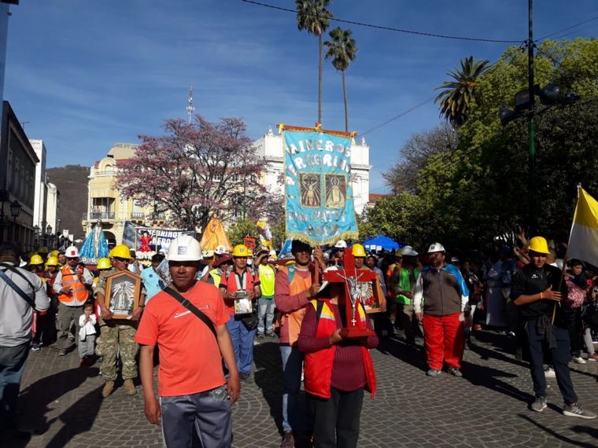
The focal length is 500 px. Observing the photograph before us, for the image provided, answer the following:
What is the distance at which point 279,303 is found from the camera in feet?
15.7

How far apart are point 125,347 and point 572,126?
13745mm

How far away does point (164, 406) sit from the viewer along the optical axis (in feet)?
10.6

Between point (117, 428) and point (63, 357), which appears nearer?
point (117, 428)

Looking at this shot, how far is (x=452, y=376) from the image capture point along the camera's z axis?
747 cm

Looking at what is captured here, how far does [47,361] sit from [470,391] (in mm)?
7036

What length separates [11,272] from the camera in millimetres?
5039

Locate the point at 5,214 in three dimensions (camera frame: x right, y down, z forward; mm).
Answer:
(-16913, -521, 28828)

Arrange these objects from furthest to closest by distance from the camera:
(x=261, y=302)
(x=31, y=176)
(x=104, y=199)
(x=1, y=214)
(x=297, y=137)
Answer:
(x=104, y=199) → (x=31, y=176) → (x=1, y=214) → (x=261, y=302) → (x=297, y=137)

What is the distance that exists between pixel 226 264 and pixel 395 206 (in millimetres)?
20854

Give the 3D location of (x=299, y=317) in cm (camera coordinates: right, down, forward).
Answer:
(0, 94, 502)

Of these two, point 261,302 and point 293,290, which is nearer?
point 293,290

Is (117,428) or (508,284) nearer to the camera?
(117,428)

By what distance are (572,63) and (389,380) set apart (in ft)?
58.2

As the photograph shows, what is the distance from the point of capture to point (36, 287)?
5.16 metres

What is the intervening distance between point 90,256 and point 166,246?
2373mm

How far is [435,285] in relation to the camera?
7711 millimetres

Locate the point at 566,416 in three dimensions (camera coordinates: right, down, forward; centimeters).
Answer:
(296, 213, 554)

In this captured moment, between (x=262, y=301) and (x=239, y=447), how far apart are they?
661cm

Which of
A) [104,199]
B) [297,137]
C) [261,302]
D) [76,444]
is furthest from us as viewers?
[104,199]

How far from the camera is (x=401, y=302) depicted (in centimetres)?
1005

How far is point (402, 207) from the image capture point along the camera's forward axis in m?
27.7

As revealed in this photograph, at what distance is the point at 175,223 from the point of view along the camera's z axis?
3219 centimetres
